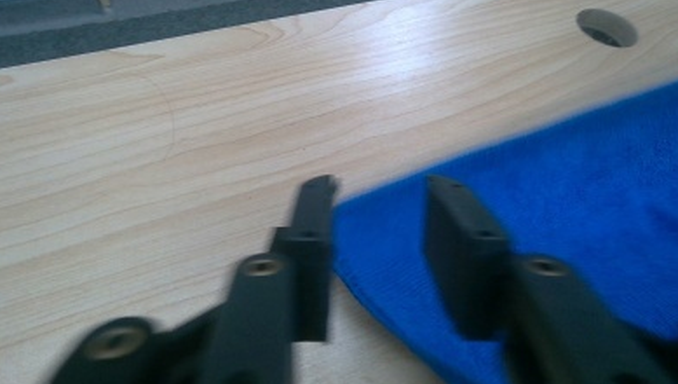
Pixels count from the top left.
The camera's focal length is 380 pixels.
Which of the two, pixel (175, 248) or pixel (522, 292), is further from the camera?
pixel (175, 248)

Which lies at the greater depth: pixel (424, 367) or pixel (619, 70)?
pixel (619, 70)

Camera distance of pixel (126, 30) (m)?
approx. 1.110 m

